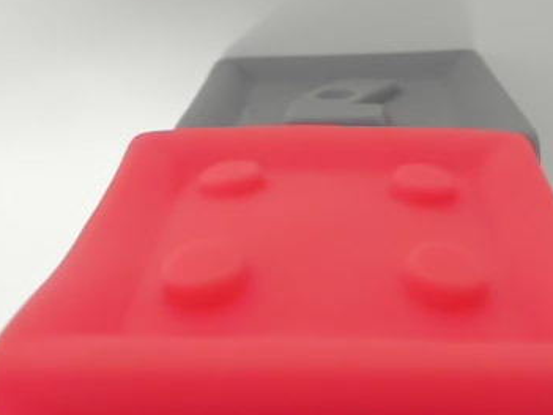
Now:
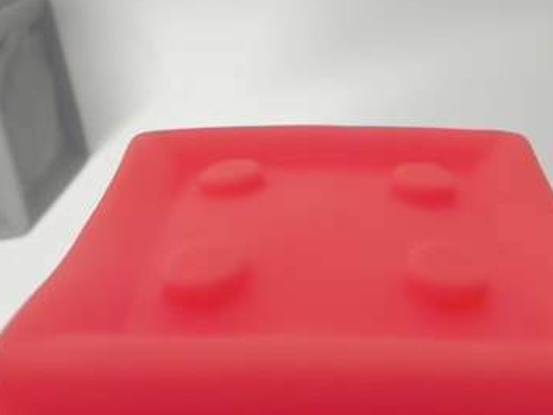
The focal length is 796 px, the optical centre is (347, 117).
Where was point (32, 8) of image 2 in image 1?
[485, 77]
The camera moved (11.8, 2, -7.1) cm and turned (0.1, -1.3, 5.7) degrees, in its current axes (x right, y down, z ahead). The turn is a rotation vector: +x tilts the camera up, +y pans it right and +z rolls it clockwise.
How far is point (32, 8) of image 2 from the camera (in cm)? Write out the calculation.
Match in image 1: (485, 77)
Lens distortion: small
Corrected for the turn = (485, 77) rotated by (-0.1, 1.3, -5.7) degrees = (499, 64)
Parallax in x = 499 - 32 = 467 px
Pixels from centre = 499 - 347 = 152 px
Depth = (focal length × move right - pixels from centre × move ahead) / parallax = (796 × 11.8 - 152 × (-7.1)) / 467 = (9392.8 - (-1079.2)) / 467 = 10472 / 467 = 22.4 cm
